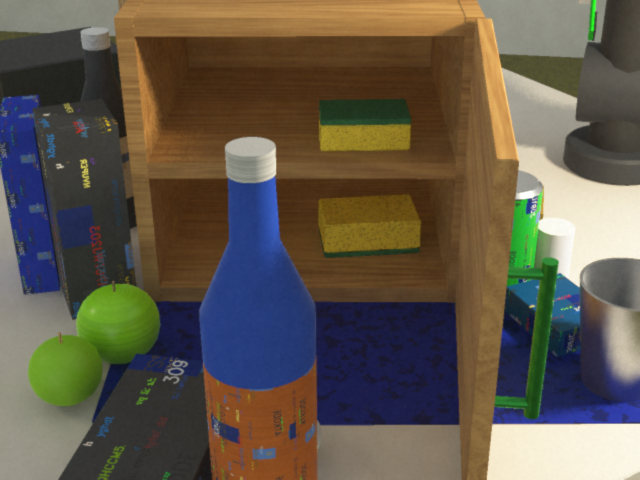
the bottle located at <258, 336>–the sponge located at <364, 125> distance (centimetres): 37
the surface at <282, 16>–the box located at <85, 197> distance (centimetres): 25
the surface at <145, 306>–the surface at <309, 77> distance (centimetres): 39
the surface at <306, 406>–the surface at <349, 240> distance (centimetres): 40
the surface at <147, 345>–the surface at <135, 384> distance (centimetres): 11
depth offset the sponge located at <364, 125> relative to the surface at <306, 406> (centimetres): 28
the surface at <309, 77> depth from viewpoint (centimetres): 112
closer: the bottle located at <258, 336> or the box located at <85, 197>: bottle
